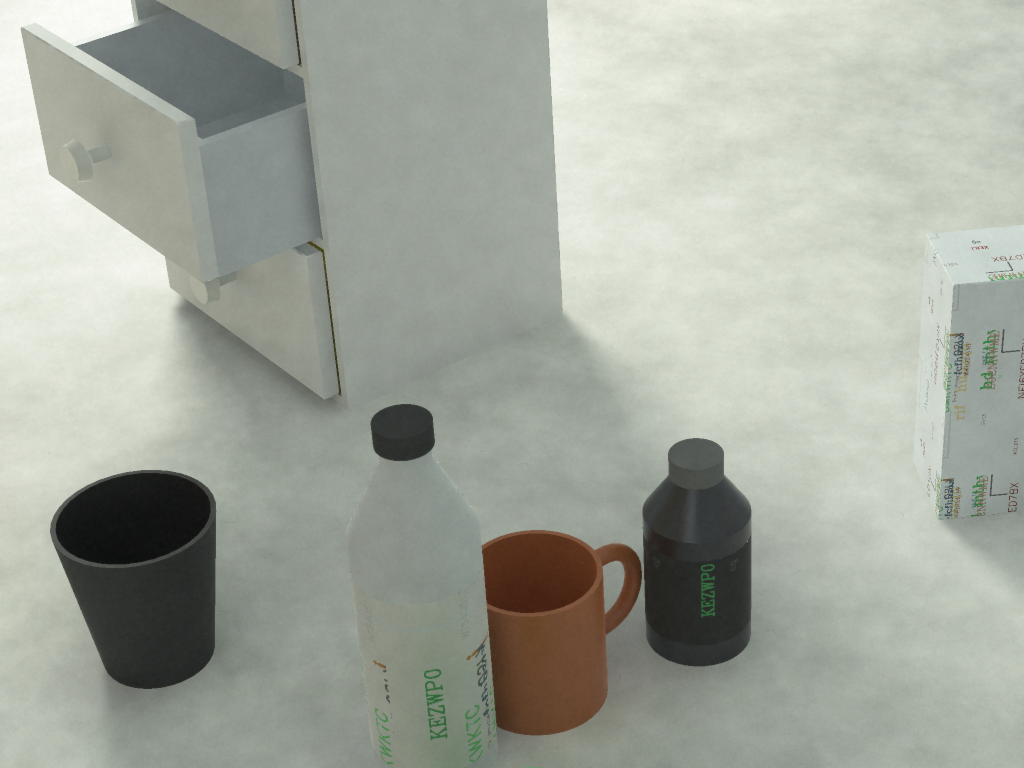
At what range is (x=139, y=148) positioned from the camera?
130.0cm

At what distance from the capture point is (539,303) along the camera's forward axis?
147.7cm

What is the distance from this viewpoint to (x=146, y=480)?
1.188 m

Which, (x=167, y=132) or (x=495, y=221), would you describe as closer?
(x=167, y=132)

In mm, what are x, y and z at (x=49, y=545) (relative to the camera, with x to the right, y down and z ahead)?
(-286, 100, 1295)

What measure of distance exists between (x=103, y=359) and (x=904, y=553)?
0.586 meters

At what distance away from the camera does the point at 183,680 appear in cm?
117.8

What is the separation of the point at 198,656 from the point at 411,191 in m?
0.352

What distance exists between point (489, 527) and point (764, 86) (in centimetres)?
66.0

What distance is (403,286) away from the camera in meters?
1.390

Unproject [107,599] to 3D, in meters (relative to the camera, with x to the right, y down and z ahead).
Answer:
(-0.218, 0.116, 1.130)

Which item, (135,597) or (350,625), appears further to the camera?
(350,625)

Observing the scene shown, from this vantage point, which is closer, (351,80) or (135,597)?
(135,597)

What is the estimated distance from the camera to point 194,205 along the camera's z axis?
127.2 centimetres

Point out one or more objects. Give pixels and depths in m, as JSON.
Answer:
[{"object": "bottle", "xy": [697, 559], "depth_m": 1.124}, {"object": "cup", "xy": [149, 599], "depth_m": 1.130}]

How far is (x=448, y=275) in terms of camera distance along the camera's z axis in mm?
1412

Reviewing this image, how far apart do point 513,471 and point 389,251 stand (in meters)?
0.168

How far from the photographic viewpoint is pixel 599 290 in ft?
4.990
